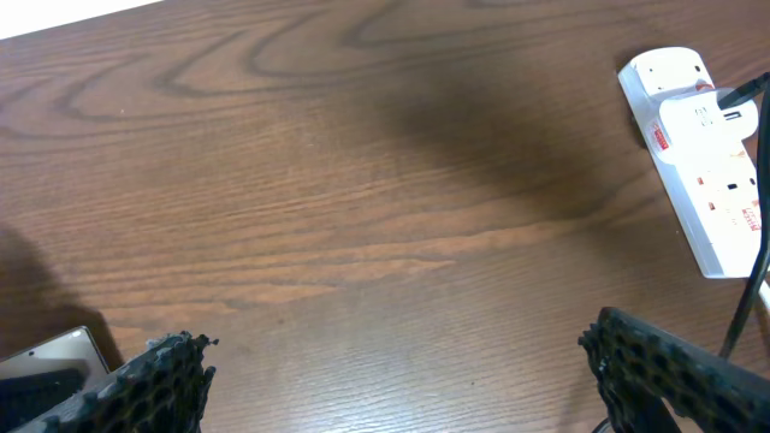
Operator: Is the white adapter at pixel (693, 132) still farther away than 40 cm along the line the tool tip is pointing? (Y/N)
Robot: N
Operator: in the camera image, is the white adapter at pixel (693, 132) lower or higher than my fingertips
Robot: higher
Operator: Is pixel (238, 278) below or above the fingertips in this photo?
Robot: above
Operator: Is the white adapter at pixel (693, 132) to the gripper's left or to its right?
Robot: right
